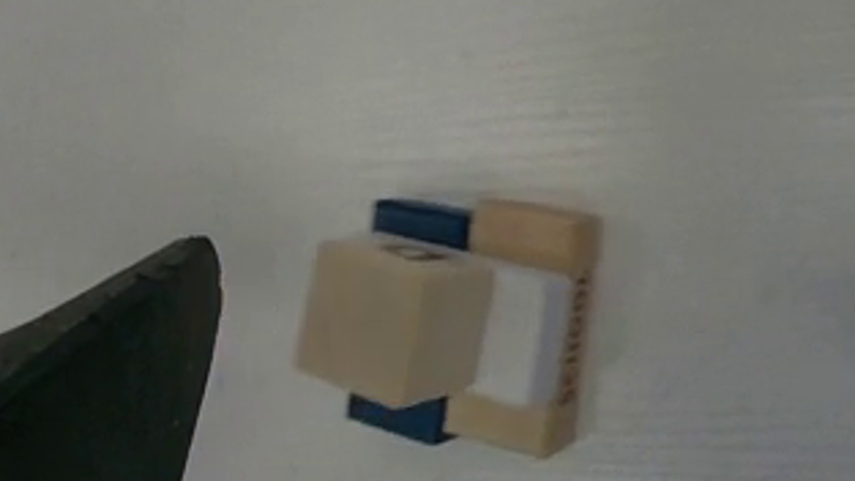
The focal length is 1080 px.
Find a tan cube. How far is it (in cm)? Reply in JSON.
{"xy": [391, 332], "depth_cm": 23.6}
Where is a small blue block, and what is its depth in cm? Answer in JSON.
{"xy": [422, 427], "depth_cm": 27.0}
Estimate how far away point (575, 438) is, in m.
0.267
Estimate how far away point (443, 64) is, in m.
0.291
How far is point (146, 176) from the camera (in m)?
0.338
